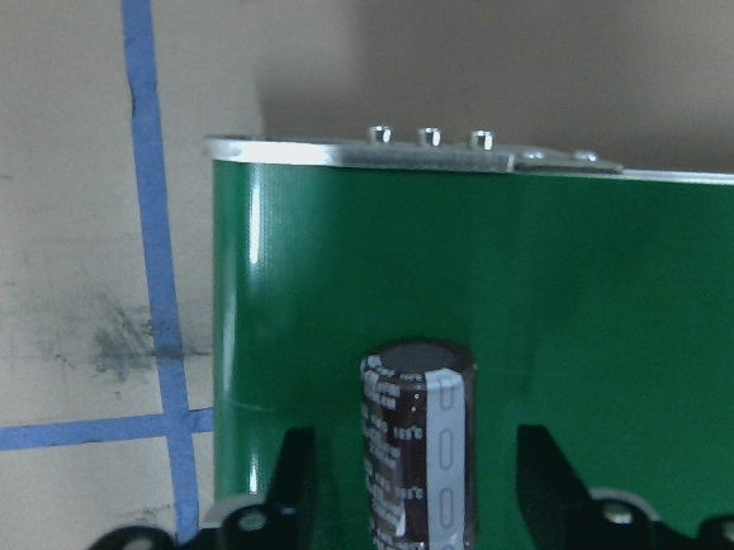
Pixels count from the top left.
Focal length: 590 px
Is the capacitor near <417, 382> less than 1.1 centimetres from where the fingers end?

nope

